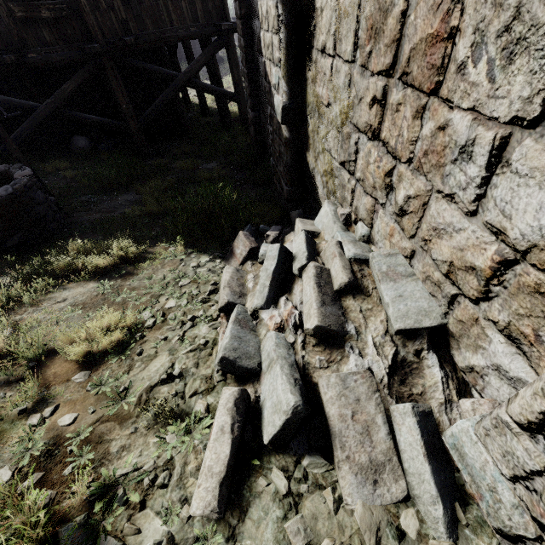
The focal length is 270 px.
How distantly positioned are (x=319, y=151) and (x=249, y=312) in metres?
2.35

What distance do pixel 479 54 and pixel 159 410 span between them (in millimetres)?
2853

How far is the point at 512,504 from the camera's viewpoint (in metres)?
1.24

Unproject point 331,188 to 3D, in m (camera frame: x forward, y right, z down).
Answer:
(3.47, 0.75, -1.07)

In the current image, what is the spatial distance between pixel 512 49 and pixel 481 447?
1.86m

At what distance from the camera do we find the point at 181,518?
1.52 metres

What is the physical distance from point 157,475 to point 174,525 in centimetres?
32

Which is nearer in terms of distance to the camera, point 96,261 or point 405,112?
point 405,112

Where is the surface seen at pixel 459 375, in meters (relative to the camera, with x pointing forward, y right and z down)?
(1.88, 1.29, 0.71)

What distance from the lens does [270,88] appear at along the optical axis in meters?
4.44

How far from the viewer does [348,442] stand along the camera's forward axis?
1685mm

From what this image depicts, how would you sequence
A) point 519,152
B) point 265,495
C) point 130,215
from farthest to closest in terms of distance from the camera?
point 130,215
point 265,495
point 519,152

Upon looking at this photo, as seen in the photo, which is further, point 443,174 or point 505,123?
point 443,174

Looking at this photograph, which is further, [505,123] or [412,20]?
[412,20]

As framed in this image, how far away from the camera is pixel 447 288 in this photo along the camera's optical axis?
1858 millimetres

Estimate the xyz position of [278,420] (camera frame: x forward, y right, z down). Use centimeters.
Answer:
(171, 4, 92)

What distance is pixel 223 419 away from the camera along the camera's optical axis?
1.82 m

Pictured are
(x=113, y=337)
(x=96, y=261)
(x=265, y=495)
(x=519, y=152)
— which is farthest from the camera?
(x=96, y=261)

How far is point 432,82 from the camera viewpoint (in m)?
1.62

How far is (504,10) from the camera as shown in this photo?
1168 mm

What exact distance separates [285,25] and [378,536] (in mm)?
4758

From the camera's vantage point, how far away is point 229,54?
35.1 ft

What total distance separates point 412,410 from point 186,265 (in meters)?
3.25
